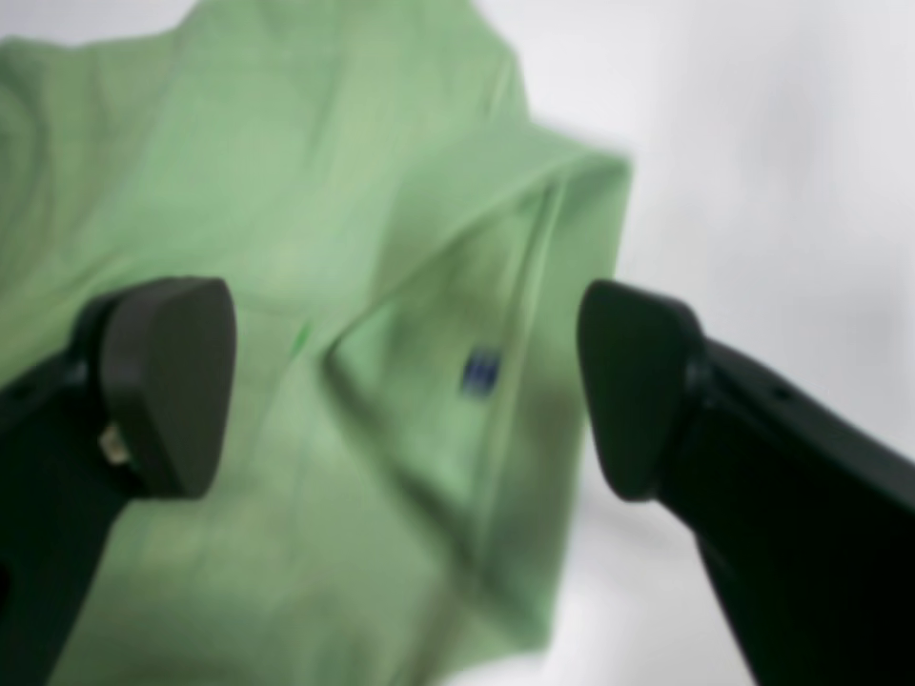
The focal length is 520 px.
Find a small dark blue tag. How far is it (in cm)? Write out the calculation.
Pixel: (481, 371)
Edges: (476, 396), (485, 349)
Apparent span = √((485 - 476)² + (396 - 349)²) = 48 px
Physical span ≈ 1.9 cm
Distance = focal length × physical span / apparent span = 520 × 1.9 / 48 = 20.6 cm
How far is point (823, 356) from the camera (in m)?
0.17
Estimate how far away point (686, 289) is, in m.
0.19
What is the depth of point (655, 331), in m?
0.08
